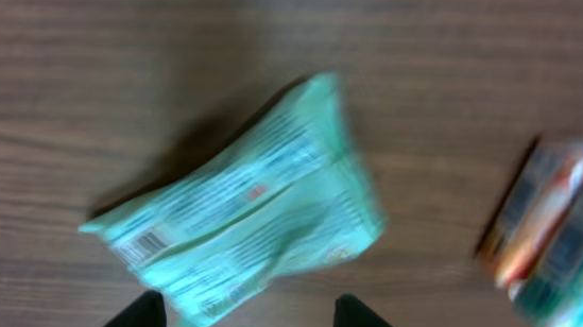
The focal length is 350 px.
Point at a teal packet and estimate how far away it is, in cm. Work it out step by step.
Location: (271, 216)
Edge pixels: (149, 286), (352, 154)
Apparent size = sqrt((352 - 149)^2 + (286 - 154)^2) = 242 px
True size: about 11.4 cm
Distance = focal length * true size / apparent size = 350 * 11.4 / 242 = 16.5 cm
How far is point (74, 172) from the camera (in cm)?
15.6
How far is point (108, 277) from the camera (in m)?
0.18
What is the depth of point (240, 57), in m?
0.14
